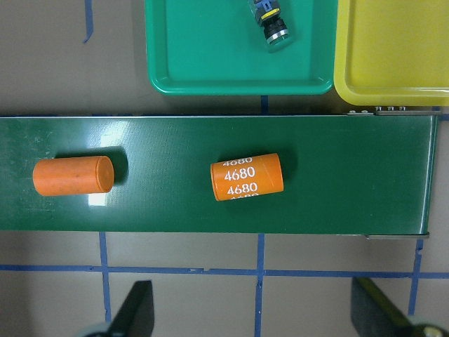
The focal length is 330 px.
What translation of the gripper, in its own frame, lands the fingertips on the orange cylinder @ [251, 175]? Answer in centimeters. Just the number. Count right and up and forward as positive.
(1.7, 2.5, 22.3)
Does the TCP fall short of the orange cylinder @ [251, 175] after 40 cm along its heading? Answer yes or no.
No.
